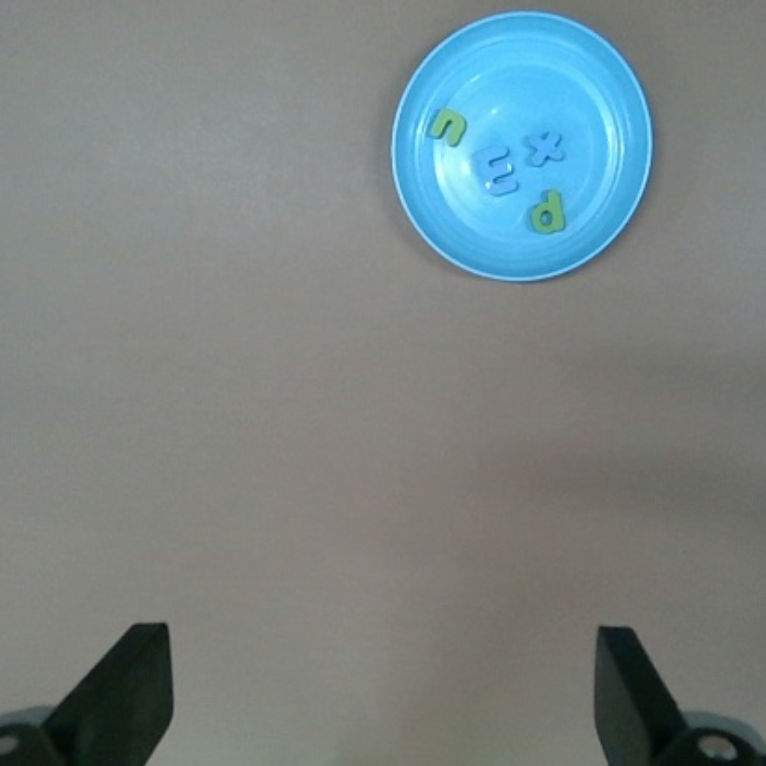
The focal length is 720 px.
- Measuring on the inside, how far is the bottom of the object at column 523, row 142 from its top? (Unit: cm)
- About 1.6 cm.
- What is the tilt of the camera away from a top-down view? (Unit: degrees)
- About 13 degrees.
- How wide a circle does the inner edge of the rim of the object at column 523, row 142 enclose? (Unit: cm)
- About 18.7 cm.
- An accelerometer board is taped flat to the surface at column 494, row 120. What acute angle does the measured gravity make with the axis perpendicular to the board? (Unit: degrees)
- About 1 degree.
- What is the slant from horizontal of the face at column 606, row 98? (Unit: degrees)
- About 24 degrees.
